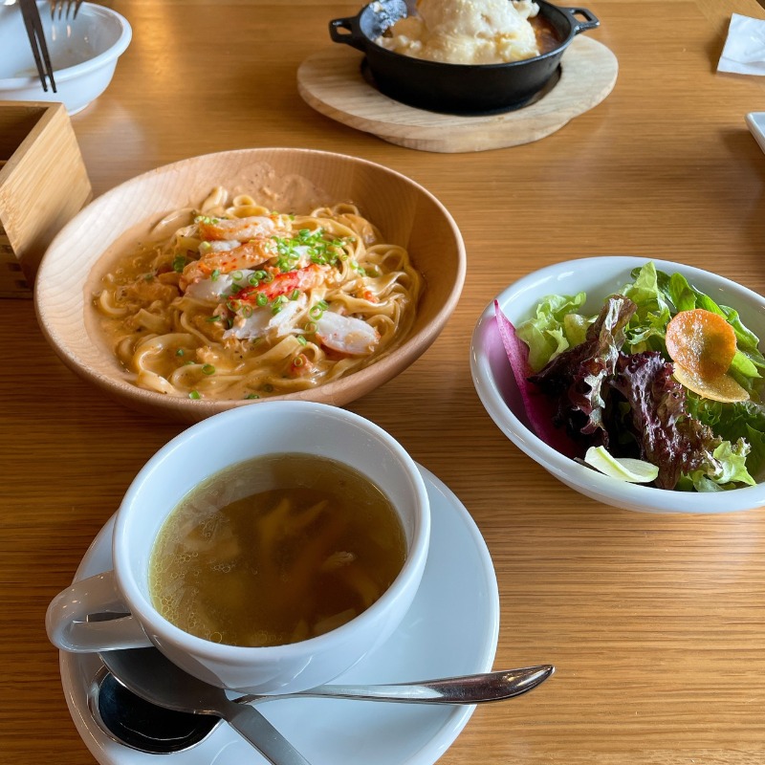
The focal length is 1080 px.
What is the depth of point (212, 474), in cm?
41.6
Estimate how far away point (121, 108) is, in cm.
76.3
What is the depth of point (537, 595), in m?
0.442
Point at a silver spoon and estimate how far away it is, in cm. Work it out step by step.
Location: (195, 729)
Opposite edges: (96, 717), (551, 671)
Apparent size = √((551 - 96)² + (717 - 671)²) = 457 px
Real size ≈ 16.0 cm
Depth = focal length × real size / apparent size = 1080 × 16.0 / 457 = 37.8 cm
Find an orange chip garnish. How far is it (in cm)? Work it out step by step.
Location: (710, 385)
Opposite edges: (674, 374), (748, 397)
Apparent size = √((748 - 674)² + (397 - 374)²) = 77 px
Real size ≈ 3.2 cm
Depth = focal length × real size / apparent size = 1080 × 3.2 / 77 = 44.9 cm
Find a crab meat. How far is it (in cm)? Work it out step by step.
Location: (228, 261)
Opposite edges: (181, 276), (273, 246)
Apparent size = √((273 - 181)² + (276 - 246)²) = 97 px
Real size ≈ 5.0 cm
Depth = focal length × real size / apparent size = 1080 × 5.0 / 97 = 55.7 cm
